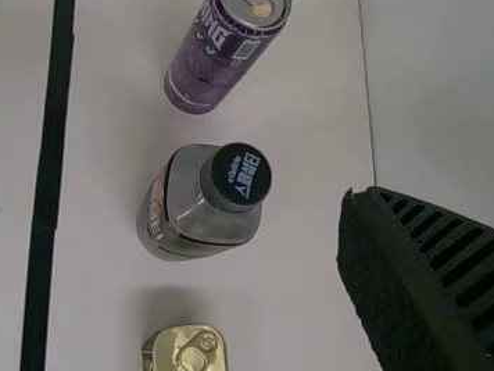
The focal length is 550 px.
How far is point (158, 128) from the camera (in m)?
0.490
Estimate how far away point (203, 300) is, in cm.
45.7
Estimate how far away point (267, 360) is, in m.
0.458
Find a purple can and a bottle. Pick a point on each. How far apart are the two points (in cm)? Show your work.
Purple can: at (244, 10), depth: about 36.9 cm
Bottle: at (201, 206), depth: about 33.5 cm
Gap in the image plane: about 13.4 cm
Depth gap = 36.9 - 33.5 = 3.4 cm
Total distance = sqrt(gap in the image plane^2 + depth gap^2) = sqrt(13.4^2 + 3.4^2) = 13.8 cm
